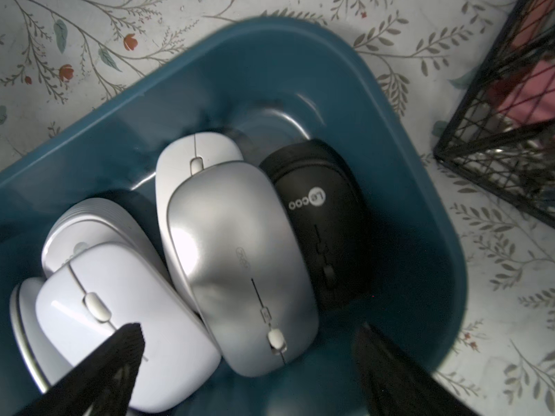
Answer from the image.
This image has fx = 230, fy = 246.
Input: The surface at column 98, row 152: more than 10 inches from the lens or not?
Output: No.
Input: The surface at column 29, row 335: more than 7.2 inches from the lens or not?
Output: No.
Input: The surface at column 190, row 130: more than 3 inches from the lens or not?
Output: Yes.
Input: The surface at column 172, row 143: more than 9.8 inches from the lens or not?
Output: No.
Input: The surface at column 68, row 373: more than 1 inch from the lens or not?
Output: Yes.
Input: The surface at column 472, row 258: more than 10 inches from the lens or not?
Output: No.
